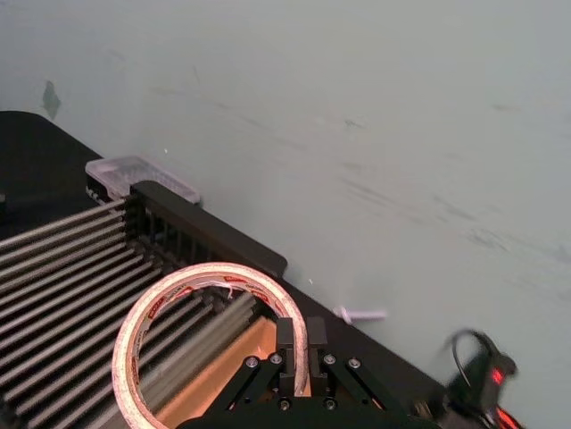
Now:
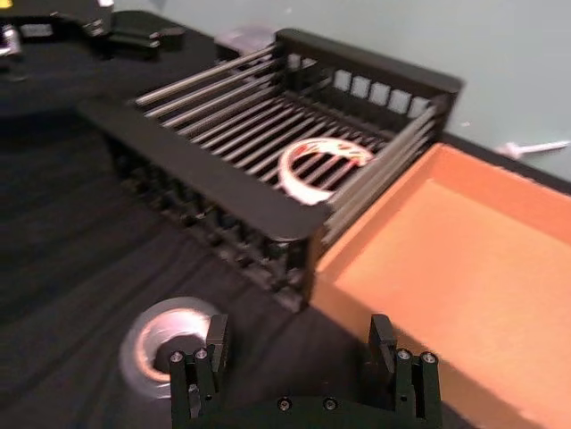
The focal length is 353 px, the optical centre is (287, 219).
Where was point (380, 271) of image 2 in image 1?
out of view
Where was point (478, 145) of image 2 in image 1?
[318, 304]
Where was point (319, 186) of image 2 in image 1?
[138, 359]
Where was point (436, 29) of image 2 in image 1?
[282, 200]
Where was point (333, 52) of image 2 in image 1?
[179, 216]
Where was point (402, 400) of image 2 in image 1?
on the gripper
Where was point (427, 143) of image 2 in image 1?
[255, 315]
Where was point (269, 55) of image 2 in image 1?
[122, 206]
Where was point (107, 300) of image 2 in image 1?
out of view
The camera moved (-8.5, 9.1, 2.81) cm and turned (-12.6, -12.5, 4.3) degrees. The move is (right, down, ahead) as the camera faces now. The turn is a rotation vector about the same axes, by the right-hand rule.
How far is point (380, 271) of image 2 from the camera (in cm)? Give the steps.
Same point in image 1: out of view, so can't triangulate
Depth by eye ≈ 27.1 cm
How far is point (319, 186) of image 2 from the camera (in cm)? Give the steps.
Same point in image 1: (138, 359)
Lens distortion: small
Corrected for the turn = (138, 359) rotated by (12.6, 12.5, -4.3) degrees = (235, 276)
Parallax in y = 276 - 186 = 90 px
Pixels from centre = 276 - 219 = 57 px
Depth = (focal length · move down - pixels from centre · move ahead) / parallax = (353 · 9.1 - 57 · 2.81) / 90 = (3212.3 - 160.17) / 90 = 3052.13 / 90 = 33.9 cm
